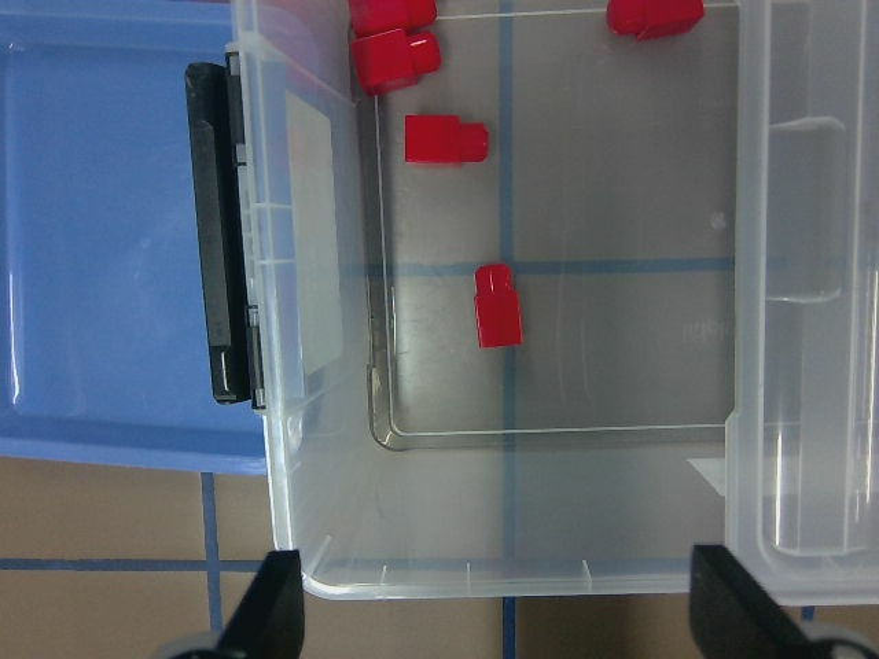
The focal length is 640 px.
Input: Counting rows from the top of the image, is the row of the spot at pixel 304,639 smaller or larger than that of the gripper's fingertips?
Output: Larger.
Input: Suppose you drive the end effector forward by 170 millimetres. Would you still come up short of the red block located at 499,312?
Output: Yes.
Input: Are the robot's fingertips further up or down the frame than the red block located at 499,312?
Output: Down.
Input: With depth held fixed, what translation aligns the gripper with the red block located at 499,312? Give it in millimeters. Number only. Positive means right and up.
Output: [24, 39]
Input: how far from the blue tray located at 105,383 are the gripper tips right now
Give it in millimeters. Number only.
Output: 435
